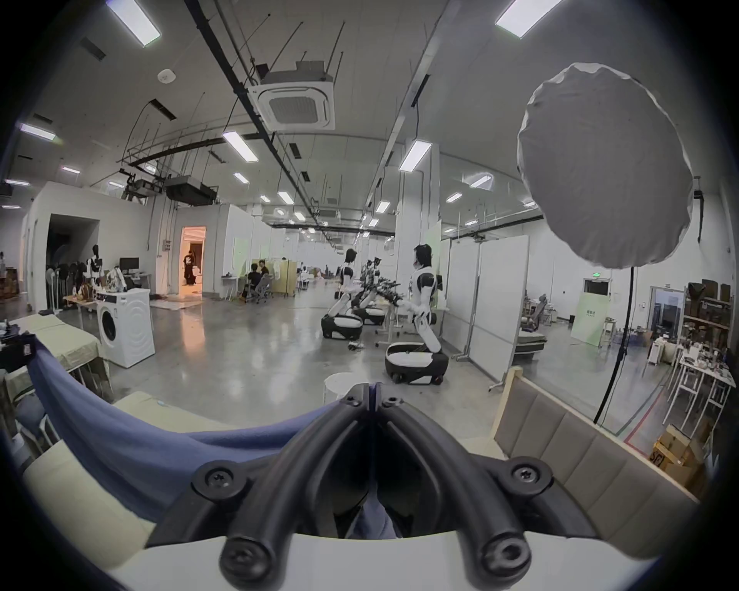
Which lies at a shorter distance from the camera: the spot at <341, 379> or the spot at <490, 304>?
The spot at <341, 379>

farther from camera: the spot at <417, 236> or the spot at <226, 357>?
The spot at <417, 236>

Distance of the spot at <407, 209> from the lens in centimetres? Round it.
Approximately 575cm

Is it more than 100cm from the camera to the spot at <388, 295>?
Yes

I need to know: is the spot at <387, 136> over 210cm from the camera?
Yes

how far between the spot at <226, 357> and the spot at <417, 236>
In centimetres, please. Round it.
Approximately 526cm

